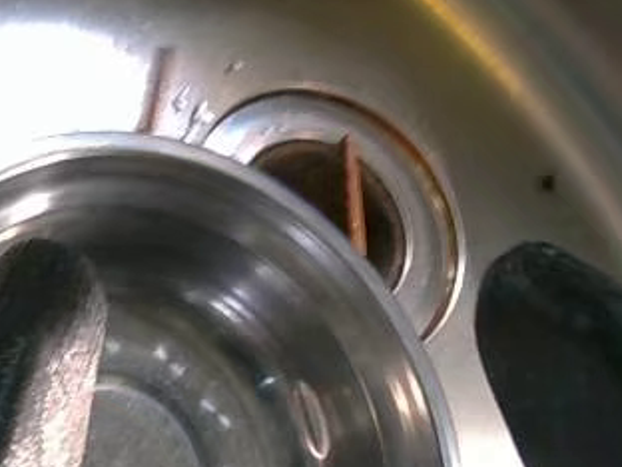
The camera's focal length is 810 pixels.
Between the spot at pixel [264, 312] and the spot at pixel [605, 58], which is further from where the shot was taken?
When the spot at pixel [605, 58] and the spot at pixel [264, 312] are compared by camera distance, the farther is the spot at pixel [605, 58].
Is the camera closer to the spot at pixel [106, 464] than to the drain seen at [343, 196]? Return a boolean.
True
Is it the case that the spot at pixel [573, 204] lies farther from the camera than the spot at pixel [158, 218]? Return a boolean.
True
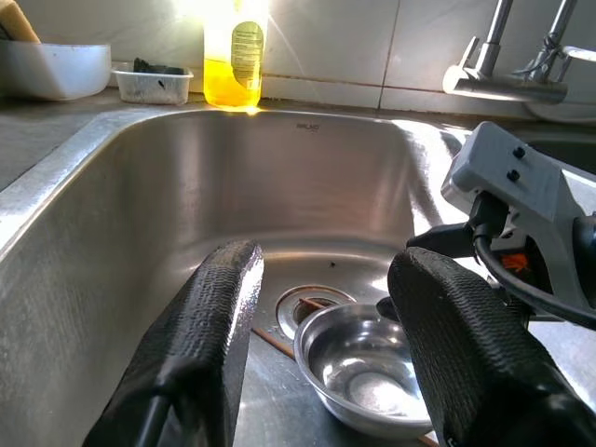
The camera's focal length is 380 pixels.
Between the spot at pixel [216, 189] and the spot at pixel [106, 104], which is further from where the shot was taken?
When the spot at pixel [106, 104] and the spot at pixel [216, 189] are compared by camera distance, the farther is the spot at pixel [216, 189].
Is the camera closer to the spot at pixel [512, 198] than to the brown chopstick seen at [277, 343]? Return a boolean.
True
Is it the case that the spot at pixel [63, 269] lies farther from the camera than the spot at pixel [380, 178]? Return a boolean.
False
